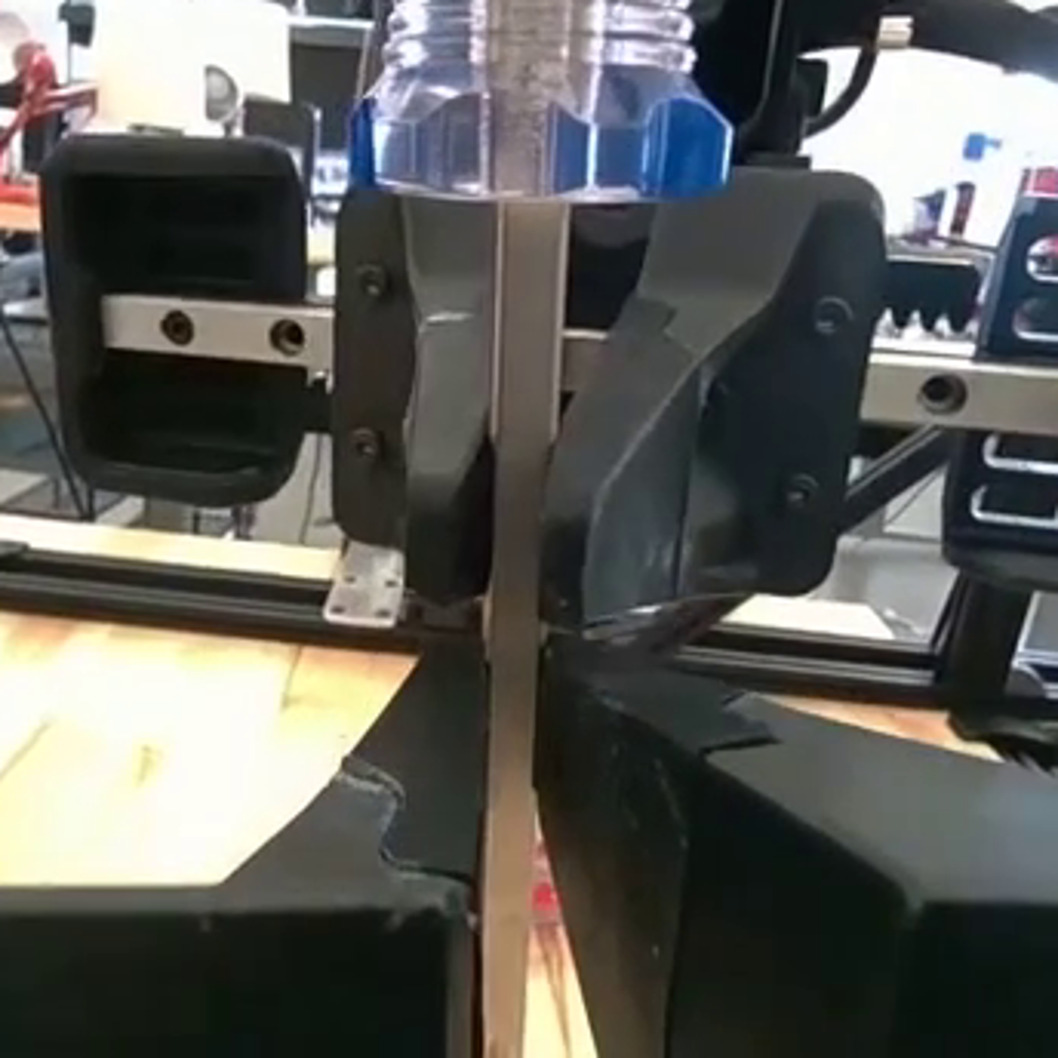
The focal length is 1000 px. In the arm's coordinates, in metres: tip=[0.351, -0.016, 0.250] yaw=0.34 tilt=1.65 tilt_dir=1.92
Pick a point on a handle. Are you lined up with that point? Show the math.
Handle: at (518, 75)
Spot straight below the gripper: (527, 687)
Error right in the image ≈ -0.007 m
Error up in the image ≈ -0.006 m, after correcting for the viewing angle (in raw pixels, the point is above the landing spot)
Image right, in the arm's axes = (cos(yaw), sin(yaw)) = (cos(0.34), sin(0.34)) = (0.943, 0.333)
Image up, in the arm's axes = (-sin(yaw), cos(yaw)) = (-0.333, 0.943)
Move = error right × image right + error up × image up = -0.007 × (0.943, 0.333) + (-0.006) × (-0.333, 0.943) = (-0.005, -0.008) m
Target = tip + move = (0.351, -0.016) + (-0.005, -0.008) = (0.346, -0.024) m
Length of the move = √((-0.005)² + (-0.008)²) = 0.009 m
Lined up (within 0.02 m)? 0.009 < 0.02, so yes
